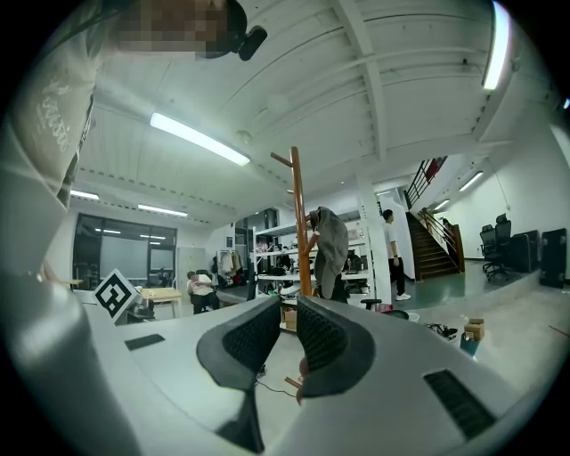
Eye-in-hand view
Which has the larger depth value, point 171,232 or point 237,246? That's point 237,246.
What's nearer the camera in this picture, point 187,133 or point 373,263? Point 187,133, it seems.
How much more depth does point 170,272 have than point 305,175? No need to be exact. Depth difference is 113 cm.
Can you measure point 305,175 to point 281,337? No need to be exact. Around 302 cm, point to point.
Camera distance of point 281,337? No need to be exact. Point 281,337 sits about 188 cm away.
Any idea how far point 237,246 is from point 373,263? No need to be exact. Roughly 535 cm.
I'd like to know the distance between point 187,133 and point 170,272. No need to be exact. The distance is about 484 cm.
